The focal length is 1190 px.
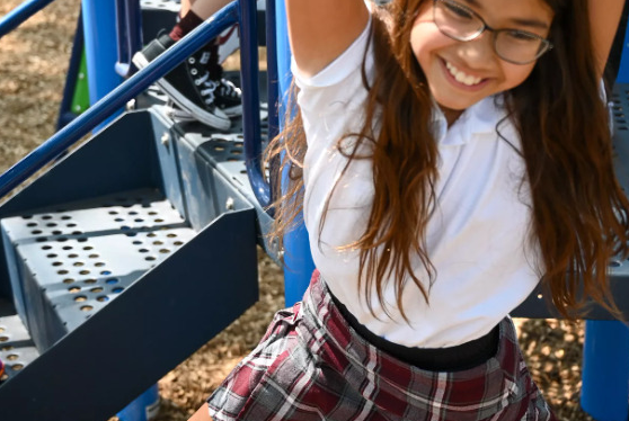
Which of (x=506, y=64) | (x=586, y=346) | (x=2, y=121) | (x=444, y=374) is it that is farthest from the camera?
(x=2, y=121)

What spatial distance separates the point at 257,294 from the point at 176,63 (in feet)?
1.62

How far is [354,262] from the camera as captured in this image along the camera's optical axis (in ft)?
5.56

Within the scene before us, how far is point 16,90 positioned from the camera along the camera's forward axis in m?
5.68

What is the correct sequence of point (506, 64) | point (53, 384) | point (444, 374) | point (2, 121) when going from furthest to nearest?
point (2, 121) → point (53, 384) → point (444, 374) → point (506, 64)

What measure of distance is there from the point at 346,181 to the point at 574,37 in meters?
0.37

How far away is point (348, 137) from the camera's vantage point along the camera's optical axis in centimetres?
162

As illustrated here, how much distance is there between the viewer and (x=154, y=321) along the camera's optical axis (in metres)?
2.29

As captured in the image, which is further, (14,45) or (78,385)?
(14,45)

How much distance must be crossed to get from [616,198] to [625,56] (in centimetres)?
111

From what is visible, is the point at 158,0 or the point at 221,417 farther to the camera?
the point at 158,0

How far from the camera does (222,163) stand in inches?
96.6

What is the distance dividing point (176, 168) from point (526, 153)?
1228mm

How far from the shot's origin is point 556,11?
152 cm

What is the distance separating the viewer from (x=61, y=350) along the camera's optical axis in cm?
222

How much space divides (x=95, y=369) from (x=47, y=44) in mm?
4307

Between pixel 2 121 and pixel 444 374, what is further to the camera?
pixel 2 121

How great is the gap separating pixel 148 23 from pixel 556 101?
6.27 feet

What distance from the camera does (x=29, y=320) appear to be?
2593 millimetres

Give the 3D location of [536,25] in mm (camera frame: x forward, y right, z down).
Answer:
(1485, 280, -234)

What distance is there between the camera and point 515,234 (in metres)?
1.65

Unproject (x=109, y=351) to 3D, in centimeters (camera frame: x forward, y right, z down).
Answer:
(226, -38, 26)

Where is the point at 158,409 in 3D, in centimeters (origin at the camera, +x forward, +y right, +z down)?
(334, -43, 55)
